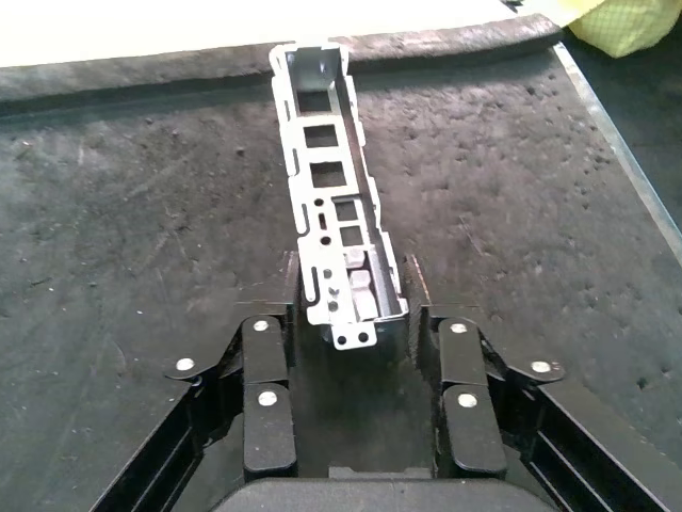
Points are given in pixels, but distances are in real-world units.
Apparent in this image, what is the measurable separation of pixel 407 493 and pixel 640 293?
0.542ft

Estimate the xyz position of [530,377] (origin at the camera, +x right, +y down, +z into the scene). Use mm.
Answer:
(39, 25, 97)

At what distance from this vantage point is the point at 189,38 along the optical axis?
0.23 m

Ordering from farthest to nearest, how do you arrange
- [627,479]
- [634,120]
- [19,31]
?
[634,120] > [19,31] > [627,479]

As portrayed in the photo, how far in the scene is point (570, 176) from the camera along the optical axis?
0.21 metres

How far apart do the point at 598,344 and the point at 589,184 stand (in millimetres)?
77

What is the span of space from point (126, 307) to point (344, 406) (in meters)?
0.09

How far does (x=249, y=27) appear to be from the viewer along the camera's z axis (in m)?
0.24

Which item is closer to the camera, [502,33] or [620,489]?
[620,489]

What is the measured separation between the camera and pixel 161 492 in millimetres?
84

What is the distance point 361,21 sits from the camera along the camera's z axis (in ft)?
0.82

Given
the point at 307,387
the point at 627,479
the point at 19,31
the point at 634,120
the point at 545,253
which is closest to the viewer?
the point at 627,479

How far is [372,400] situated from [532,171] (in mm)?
128

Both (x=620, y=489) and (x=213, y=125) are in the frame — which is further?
(x=213, y=125)

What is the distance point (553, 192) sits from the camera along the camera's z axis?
20.8 centimetres

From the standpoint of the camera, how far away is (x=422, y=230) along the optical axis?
0.19 m

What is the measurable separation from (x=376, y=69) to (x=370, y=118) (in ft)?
0.10

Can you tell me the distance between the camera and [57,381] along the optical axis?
15.0 centimetres

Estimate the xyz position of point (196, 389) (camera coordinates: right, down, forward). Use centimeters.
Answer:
(-3.0, 2.8, 9.5)

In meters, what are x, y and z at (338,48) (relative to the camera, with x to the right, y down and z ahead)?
(-0.001, -0.080, 0.179)

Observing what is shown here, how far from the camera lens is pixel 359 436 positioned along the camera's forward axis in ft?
0.50

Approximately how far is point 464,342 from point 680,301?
0.13 m

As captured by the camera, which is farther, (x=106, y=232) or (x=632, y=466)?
(x=106, y=232)
